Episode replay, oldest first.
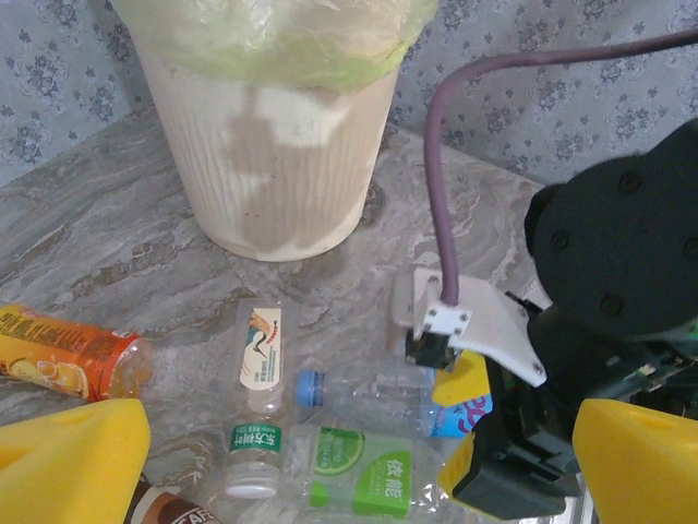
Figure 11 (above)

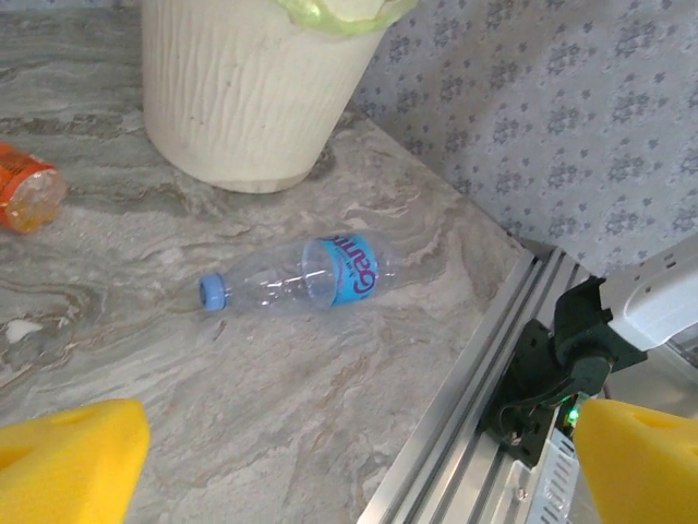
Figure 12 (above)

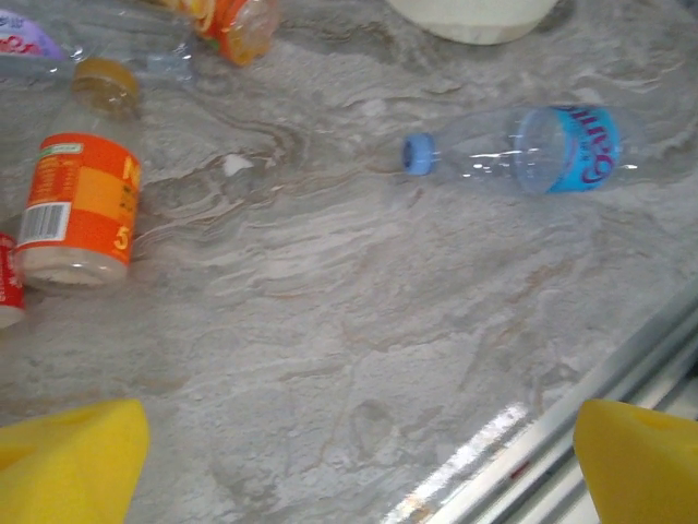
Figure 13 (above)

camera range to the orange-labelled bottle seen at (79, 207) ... 24.1cm.
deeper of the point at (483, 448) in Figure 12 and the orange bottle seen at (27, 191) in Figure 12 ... The point at (483, 448) in Figure 12.
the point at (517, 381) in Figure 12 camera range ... 48.0cm.
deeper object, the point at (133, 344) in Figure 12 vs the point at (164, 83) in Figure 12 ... The point at (164, 83) in Figure 12.
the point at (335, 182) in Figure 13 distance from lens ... 34.7cm.
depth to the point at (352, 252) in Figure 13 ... 33.1cm.
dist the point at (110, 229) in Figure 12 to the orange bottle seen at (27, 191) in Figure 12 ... 7.7cm.
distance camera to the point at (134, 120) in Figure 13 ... 32.3cm.
